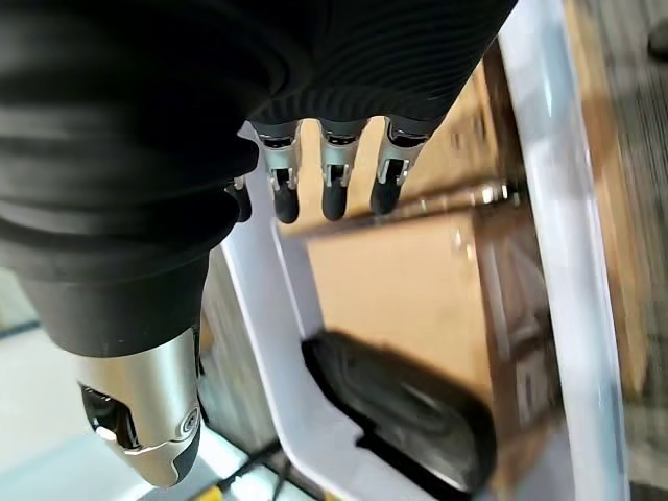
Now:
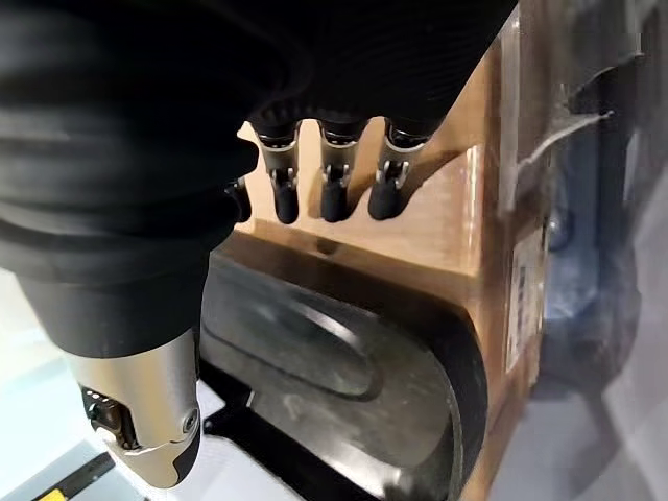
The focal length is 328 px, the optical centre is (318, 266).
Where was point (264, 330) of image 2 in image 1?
[389, 400]
